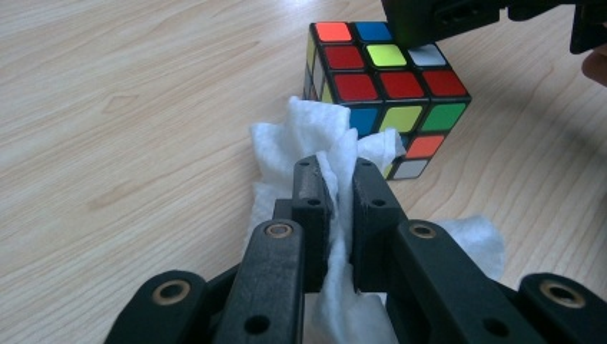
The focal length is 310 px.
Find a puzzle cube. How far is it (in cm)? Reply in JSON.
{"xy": [398, 88], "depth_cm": 10.7}
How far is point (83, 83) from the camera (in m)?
0.188
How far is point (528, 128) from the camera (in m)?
0.196
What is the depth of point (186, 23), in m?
0.232
